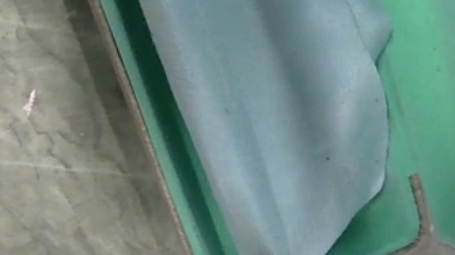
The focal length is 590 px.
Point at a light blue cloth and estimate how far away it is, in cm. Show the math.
Position in the image: (266, 21)
Edge pixels: (176, 95), (385, 17)
Span in pixels = √((385 − 176)² + (95 − 17)²) = 223 px
Physical span ≈ 5.8 cm
Distance = focal length × physical span / span in pixels = 590 × 5.8 / 223 = 15.3 cm
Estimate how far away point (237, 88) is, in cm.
14.2
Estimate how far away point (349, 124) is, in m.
0.154
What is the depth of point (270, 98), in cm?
14.7
